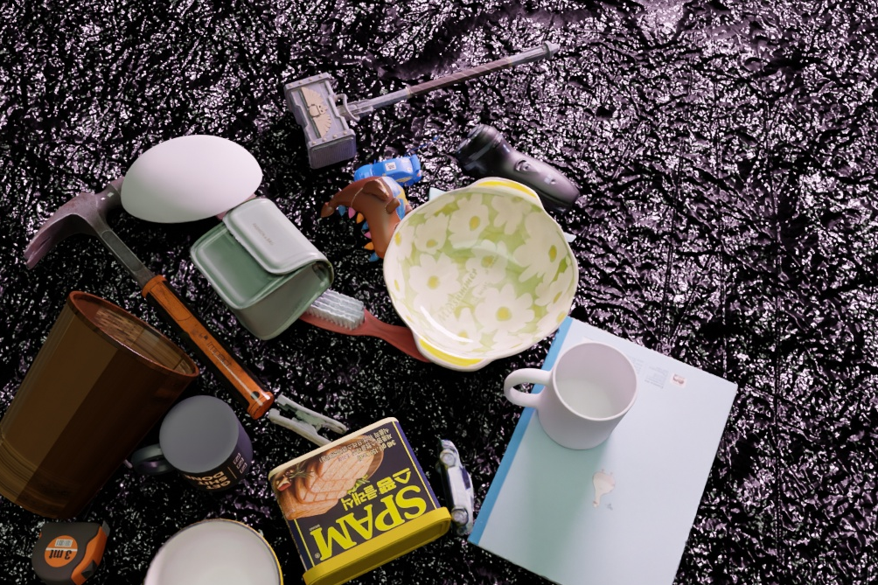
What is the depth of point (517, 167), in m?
0.838
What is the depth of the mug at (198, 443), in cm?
74.1
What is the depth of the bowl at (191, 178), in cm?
84.1
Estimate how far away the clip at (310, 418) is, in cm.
77.7
